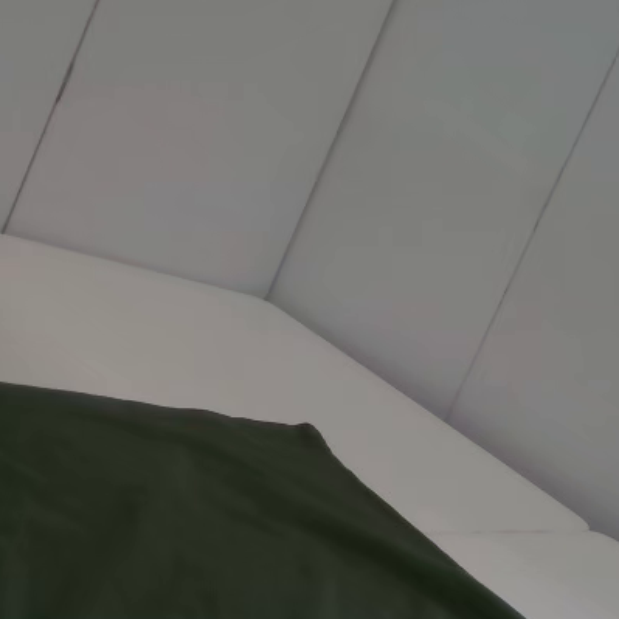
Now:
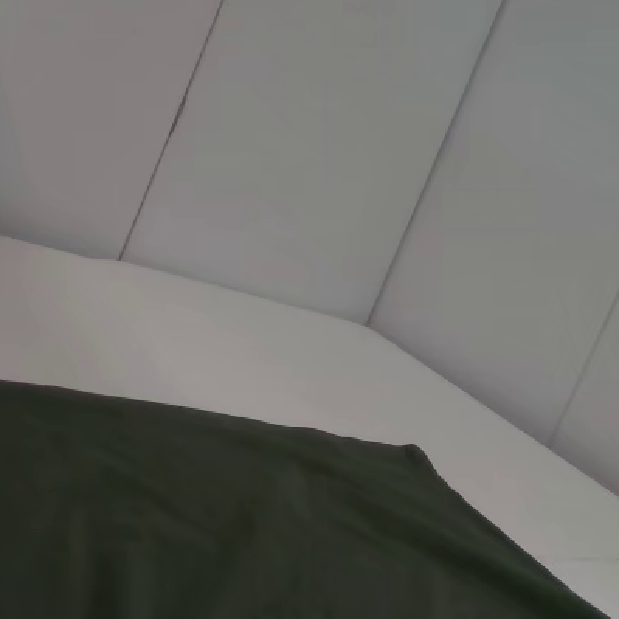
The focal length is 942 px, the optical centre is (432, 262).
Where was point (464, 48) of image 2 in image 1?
[366, 22]
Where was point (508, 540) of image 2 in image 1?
[399, 518]
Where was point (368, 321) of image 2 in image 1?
[268, 295]
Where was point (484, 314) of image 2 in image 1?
[384, 290]
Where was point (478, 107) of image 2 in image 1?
[380, 82]
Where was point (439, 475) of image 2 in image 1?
[333, 454]
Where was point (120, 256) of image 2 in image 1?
[3, 230]
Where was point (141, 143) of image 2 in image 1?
[25, 113]
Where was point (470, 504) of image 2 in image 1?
[363, 483]
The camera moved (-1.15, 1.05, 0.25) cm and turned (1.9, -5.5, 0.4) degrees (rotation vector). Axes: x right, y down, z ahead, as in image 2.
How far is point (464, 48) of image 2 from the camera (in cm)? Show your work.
Same point in image 1: (366, 22)
Lens distortion: small
Without the rotation = (366, 22) rotated by (-1.9, 5.5, -0.4) degrees = (455, 56)
Disparity in x = 455 - 464 = -9 px, too small to triangulate
Estimated depth ~ 129.4 cm
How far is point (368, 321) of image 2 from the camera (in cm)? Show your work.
Same point in image 1: (268, 295)
Lens distortion: small
Without the rotation = (268, 295) rotated by (-1.9, 5.5, -0.4) degrees = (360, 327)
Disparity in x = 360 - 368 = -8 px, too small to triangulate
Estimated depth ~ 134.4 cm
